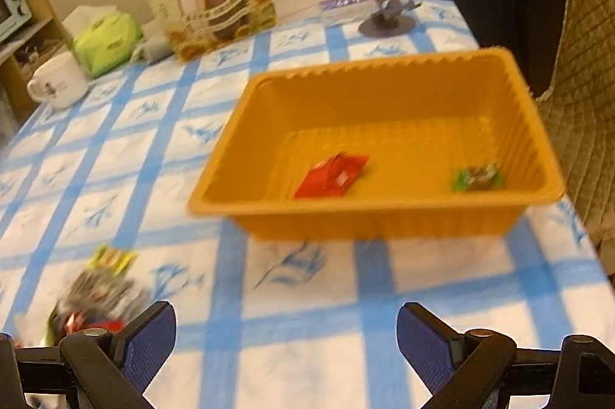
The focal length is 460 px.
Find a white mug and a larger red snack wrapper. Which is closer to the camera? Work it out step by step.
White mug: at (59, 83), depth ≈ 72.6 cm
Larger red snack wrapper: at (330, 179), depth ≈ 39.0 cm
Compare the depths: 39.0 < 72.6
Closer: larger red snack wrapper
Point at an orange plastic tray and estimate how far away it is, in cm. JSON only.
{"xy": [425, 115], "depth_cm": 45.2}
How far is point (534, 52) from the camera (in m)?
1.917
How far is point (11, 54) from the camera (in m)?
1.203
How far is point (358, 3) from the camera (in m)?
0.671
